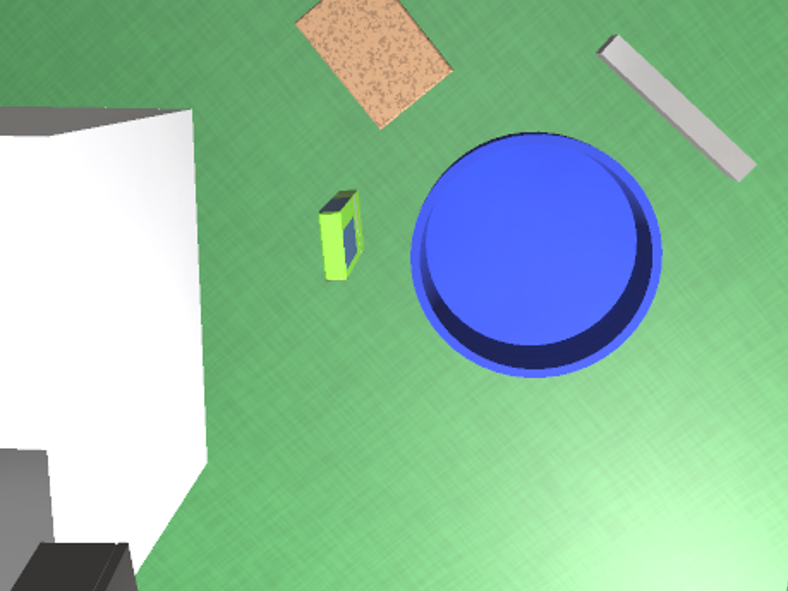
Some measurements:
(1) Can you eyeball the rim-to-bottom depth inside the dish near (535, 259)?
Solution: approximately 0.027 meters
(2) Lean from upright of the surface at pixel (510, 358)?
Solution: approximately 3 deg
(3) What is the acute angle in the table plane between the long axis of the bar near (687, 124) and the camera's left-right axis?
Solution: approximately 41 deg
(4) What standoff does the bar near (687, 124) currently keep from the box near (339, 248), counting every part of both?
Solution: approximately 0.120 meters
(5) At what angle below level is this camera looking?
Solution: approximately 73 deg
